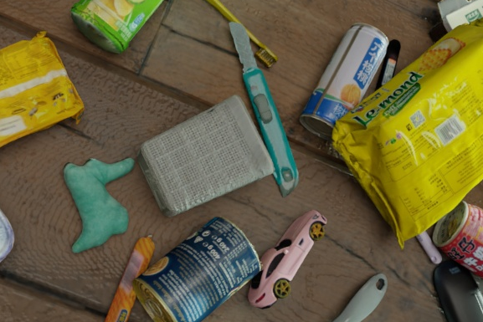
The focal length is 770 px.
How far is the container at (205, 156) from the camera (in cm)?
80.3
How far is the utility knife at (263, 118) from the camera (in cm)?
86.7
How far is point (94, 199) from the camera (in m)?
0.780
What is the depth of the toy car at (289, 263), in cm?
81.8
